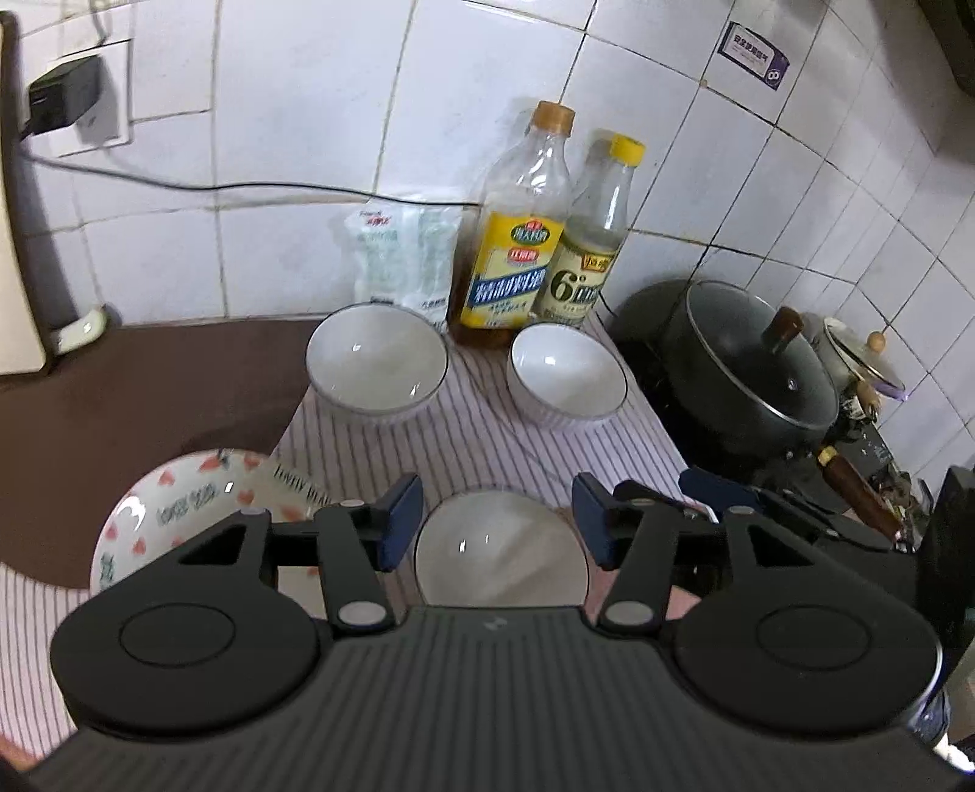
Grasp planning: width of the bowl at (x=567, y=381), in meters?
0.117
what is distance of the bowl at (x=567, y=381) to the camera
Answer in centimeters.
47.1
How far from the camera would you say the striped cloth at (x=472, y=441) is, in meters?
0.414
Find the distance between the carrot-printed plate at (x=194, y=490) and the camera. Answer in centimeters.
27.4
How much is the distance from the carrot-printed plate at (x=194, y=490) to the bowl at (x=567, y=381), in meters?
0.363
